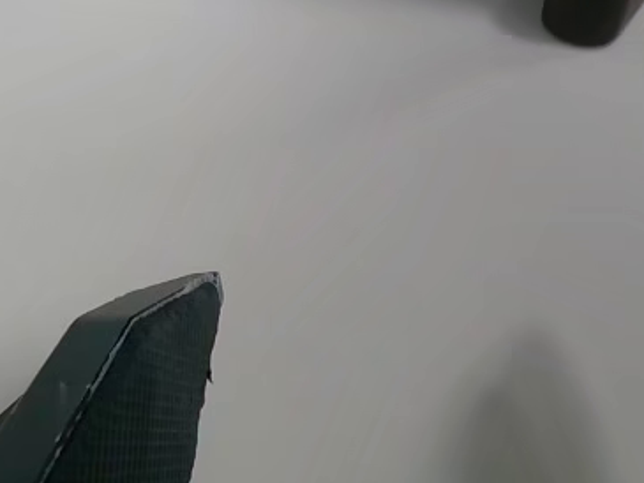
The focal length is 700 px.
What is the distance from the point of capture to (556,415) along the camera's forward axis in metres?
0.119

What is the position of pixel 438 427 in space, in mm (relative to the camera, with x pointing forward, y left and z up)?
(119, -20, -32)

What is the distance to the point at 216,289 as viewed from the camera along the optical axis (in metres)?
0.102

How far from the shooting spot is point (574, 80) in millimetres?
179

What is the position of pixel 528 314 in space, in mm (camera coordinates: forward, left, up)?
(132, -40, -14)

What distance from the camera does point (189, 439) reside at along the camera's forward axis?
0.089 meters

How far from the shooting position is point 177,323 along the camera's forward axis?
3.45 inches

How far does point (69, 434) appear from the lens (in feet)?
0.208

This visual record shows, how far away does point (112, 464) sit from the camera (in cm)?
6.9

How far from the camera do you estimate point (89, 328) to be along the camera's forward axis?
76 mm

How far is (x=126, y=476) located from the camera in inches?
2.83
